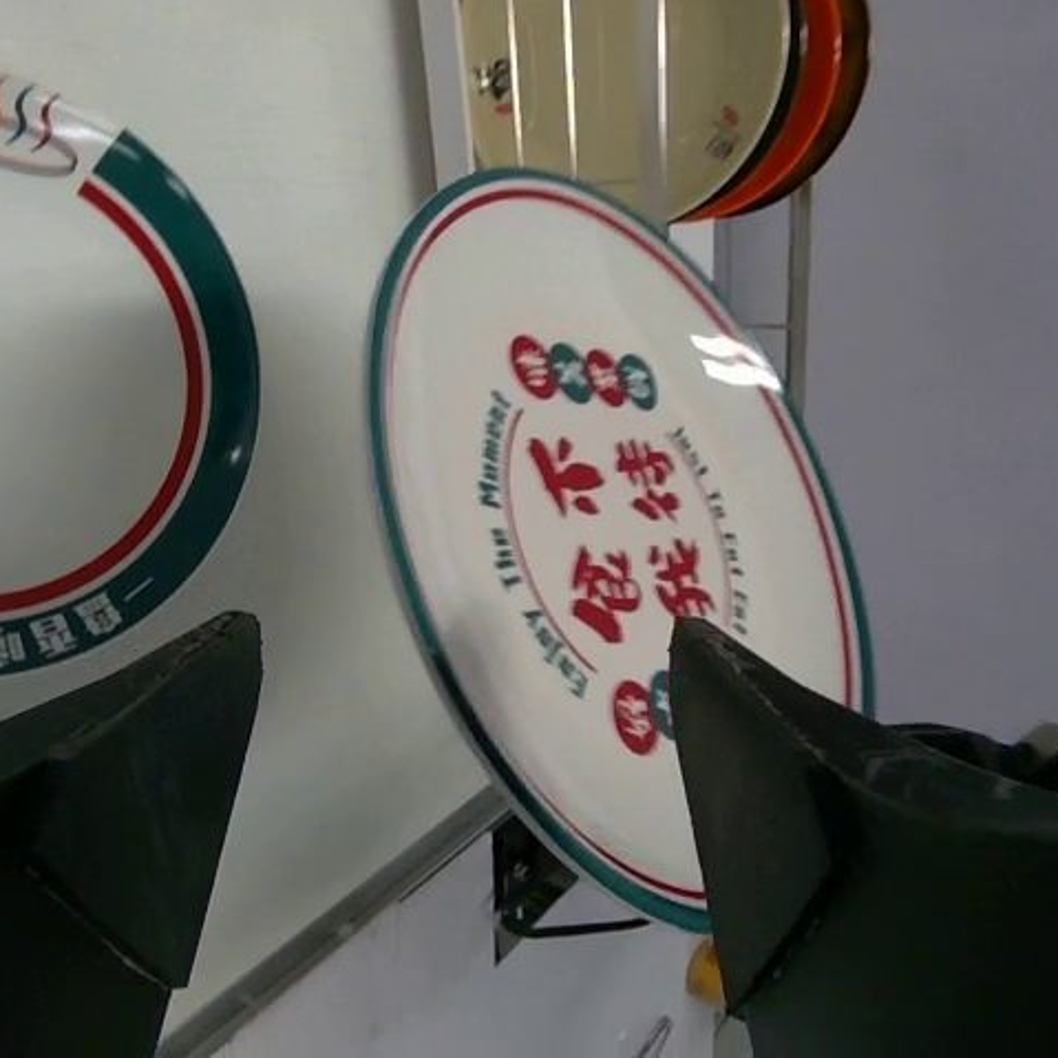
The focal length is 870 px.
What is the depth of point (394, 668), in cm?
49.6
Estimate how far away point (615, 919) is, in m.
0.781
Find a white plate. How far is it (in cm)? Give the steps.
Location: (29, 361)
Opposite edges: (29, 82), (29, 670)
Size in pixels = 670 − 82 = 588 px
True size ≈ 19.4 cm
Depth = focal length × true size ÷ size in pixels = 870 × 19.4 ÷ 588 = 28.7 cm
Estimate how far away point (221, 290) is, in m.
0.341
